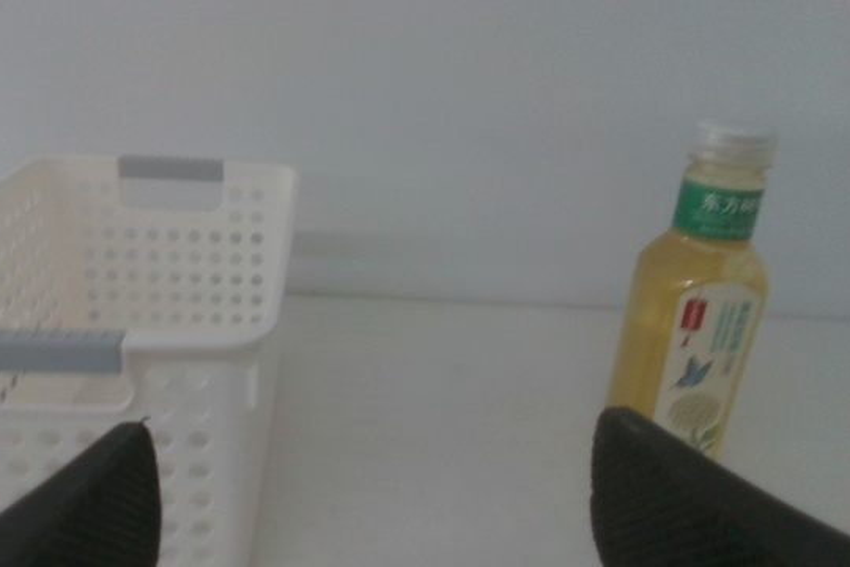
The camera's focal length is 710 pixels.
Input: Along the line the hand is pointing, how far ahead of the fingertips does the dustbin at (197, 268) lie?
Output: 16.2 inches
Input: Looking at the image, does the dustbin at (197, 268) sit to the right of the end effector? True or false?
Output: false
